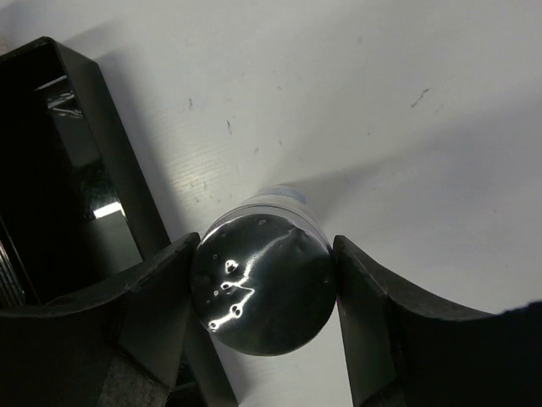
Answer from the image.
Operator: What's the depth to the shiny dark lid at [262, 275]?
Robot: about 12.1 cm
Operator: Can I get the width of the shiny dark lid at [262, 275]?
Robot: about 5.4 cm
